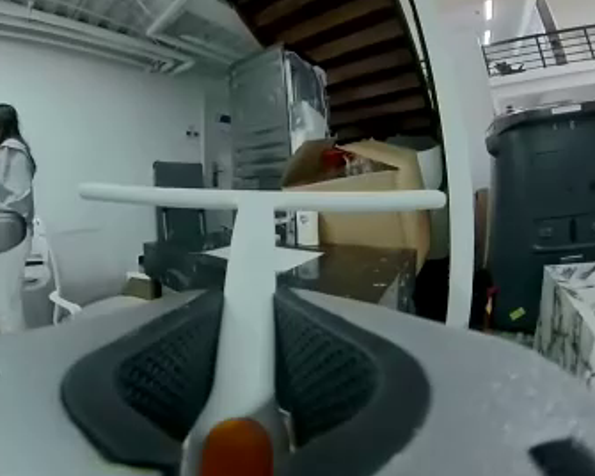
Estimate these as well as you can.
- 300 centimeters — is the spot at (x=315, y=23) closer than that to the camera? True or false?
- true
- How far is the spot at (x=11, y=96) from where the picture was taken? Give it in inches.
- about 49.3 inches
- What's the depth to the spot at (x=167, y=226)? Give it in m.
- about 2.579 meters
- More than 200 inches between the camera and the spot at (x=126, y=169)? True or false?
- false
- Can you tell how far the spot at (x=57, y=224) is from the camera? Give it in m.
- about 1.846 meters
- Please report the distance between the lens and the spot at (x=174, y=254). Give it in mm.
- about 974 millimeters
